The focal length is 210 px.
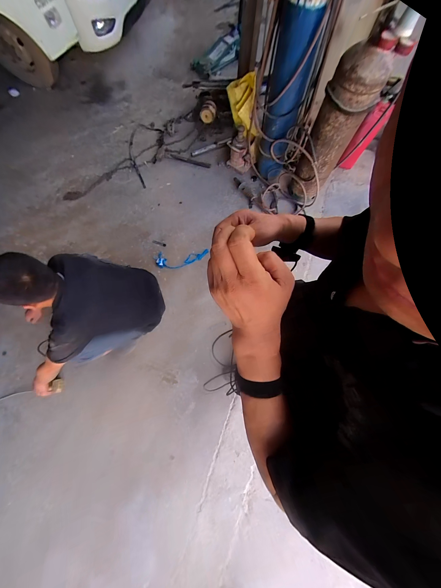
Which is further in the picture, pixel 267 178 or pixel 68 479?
pixel 267 178

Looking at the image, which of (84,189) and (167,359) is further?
(84,189)

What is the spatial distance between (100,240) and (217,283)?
1.69m

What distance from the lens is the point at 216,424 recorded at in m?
1.31

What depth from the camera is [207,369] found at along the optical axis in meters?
1.41

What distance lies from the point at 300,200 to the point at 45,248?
77.18 inches

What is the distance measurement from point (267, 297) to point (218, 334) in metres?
1.26

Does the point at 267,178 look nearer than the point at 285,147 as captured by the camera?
No

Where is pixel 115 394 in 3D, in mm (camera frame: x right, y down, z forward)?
(-664, 633, 1344)

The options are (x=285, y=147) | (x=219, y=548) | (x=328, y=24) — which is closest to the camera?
(x=328, y=24)

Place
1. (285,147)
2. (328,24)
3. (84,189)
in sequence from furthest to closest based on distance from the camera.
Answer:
(84,189)
(285,147)
(328,24)

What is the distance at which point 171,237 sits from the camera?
1675mm

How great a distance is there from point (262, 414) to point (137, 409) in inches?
51.80

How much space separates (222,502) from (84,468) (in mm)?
807

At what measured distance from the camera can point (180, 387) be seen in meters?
1.36

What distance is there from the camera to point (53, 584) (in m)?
1.07

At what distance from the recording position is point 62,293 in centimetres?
86.2

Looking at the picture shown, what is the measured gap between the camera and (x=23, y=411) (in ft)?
4.17

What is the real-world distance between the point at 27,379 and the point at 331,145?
234.1cm

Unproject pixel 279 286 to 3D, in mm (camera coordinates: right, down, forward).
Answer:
(65, -9, 235)

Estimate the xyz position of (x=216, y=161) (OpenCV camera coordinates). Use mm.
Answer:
(-35, -1173, 1878)

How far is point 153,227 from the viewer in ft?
5.60

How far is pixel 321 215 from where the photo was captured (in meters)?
1.77
